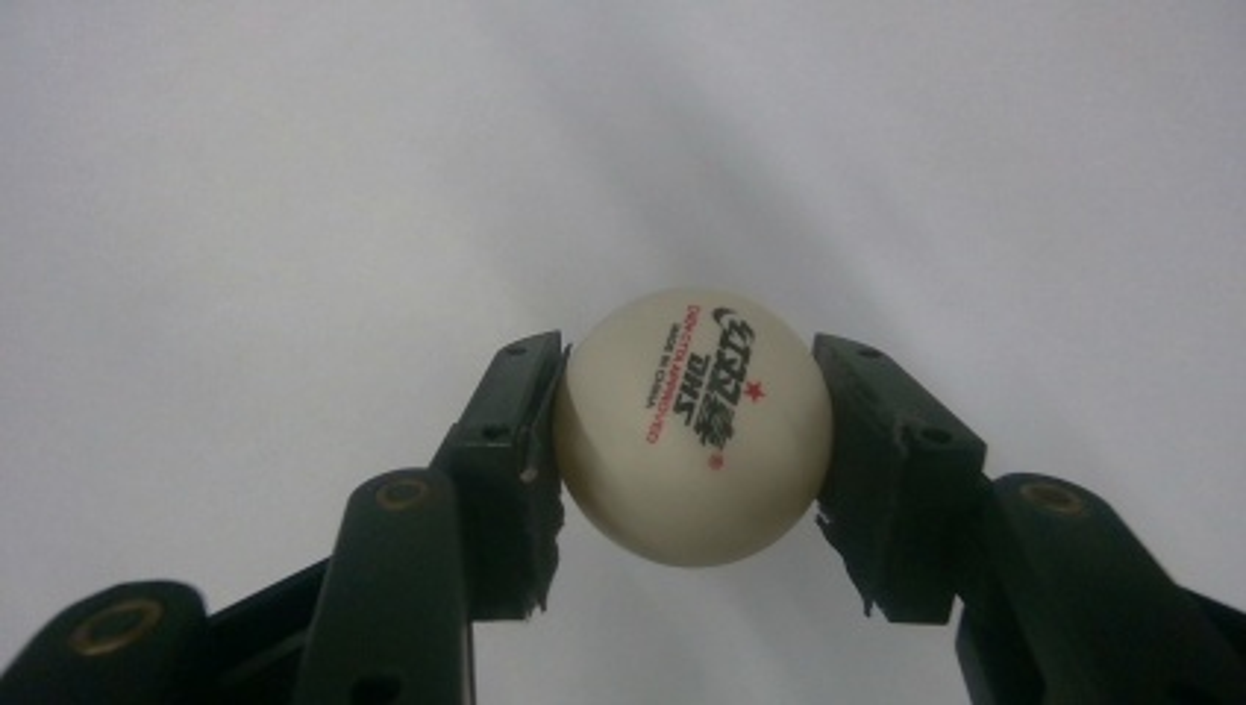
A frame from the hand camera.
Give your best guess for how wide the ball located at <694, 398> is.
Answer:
3.8 centimeters
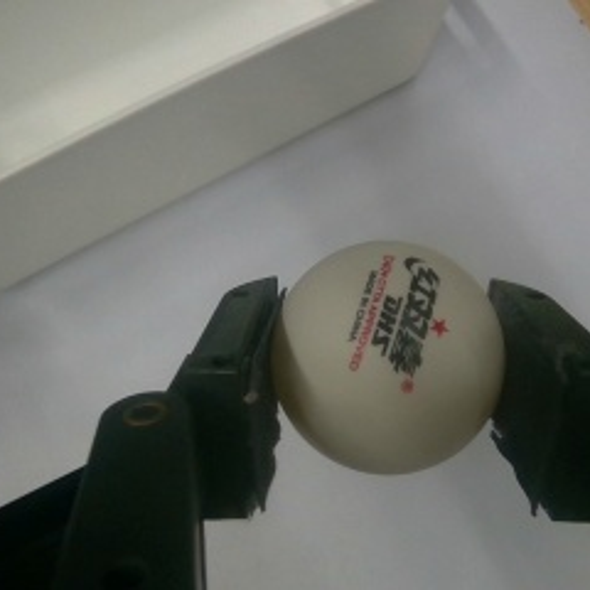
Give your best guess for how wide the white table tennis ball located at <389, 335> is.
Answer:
3.8 centimeters
